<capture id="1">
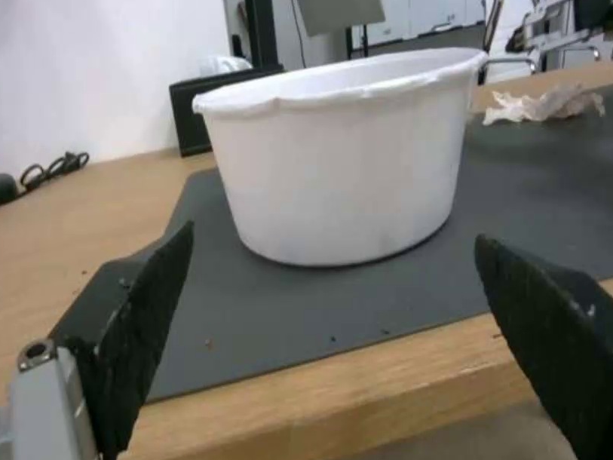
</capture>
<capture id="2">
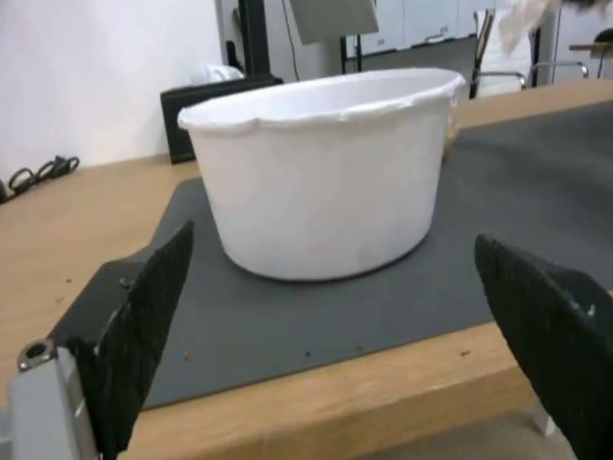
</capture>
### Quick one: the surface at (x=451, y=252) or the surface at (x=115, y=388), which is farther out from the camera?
surface at (x=451, y=252)

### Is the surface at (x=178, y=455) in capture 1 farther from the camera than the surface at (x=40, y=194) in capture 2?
no

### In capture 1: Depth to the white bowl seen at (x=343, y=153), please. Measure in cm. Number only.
21.8

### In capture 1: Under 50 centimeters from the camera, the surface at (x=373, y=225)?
yes

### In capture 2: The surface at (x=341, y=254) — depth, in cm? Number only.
25.3

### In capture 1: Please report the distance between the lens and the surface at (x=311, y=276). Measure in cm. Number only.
25.9

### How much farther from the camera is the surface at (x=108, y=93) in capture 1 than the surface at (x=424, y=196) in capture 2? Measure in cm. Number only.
45.4

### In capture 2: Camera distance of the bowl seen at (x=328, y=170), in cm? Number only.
22.4

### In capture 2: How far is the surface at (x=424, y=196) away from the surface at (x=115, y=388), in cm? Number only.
23.5

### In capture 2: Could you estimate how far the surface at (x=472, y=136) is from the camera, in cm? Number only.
54.8

